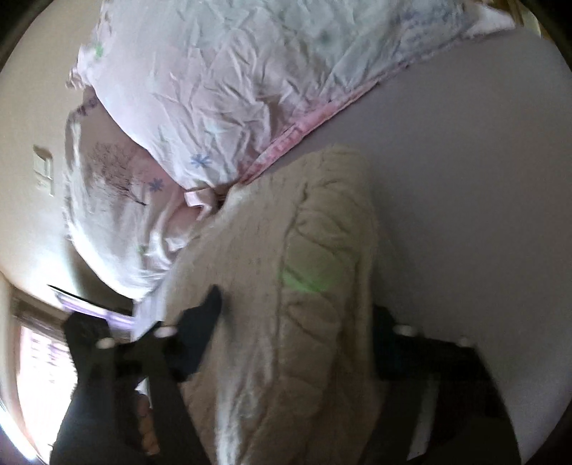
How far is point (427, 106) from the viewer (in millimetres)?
120

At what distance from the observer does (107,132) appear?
0.756ft

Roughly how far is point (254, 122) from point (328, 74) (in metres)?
0.084

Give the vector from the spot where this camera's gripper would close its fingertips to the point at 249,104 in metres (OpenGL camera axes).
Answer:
(-0.031, 0.153, -0.042)

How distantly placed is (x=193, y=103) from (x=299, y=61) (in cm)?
10.0

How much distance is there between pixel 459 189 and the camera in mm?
93

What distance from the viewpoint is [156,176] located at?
0.291 metres

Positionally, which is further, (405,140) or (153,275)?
(153,275)

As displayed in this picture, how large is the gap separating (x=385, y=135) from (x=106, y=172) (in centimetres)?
37.6

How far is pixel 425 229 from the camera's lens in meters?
0.106

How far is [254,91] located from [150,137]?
0.132 metres

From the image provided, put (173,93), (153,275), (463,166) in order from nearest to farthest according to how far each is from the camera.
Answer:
(463,166) < (173,93) < (153,275)

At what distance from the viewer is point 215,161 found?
0.231 metres

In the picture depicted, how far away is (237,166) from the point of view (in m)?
0.249

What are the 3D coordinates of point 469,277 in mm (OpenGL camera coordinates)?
(94, -21, -80)

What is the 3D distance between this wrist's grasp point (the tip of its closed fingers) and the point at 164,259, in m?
0.354

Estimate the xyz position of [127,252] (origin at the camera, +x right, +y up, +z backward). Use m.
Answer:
(-0.316, -0.035, -0.366)

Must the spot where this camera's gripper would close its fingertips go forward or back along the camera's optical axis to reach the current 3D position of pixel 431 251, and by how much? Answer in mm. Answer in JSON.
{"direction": "back", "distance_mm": 29}

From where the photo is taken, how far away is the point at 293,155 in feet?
0.733

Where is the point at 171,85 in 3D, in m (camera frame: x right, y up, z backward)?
(-0.099, 0.133, -0.144)

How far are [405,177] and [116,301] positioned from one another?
123.1cm

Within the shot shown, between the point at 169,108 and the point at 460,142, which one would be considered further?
the point at 169,108

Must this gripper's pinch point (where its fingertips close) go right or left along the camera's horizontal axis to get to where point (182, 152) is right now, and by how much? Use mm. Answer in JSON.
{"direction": "left", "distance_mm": 114}

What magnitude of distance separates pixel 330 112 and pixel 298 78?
55 millimetres

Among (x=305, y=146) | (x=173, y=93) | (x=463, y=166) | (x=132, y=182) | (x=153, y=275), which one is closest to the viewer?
(x=463, y=166)

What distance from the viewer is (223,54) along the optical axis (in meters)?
0.124
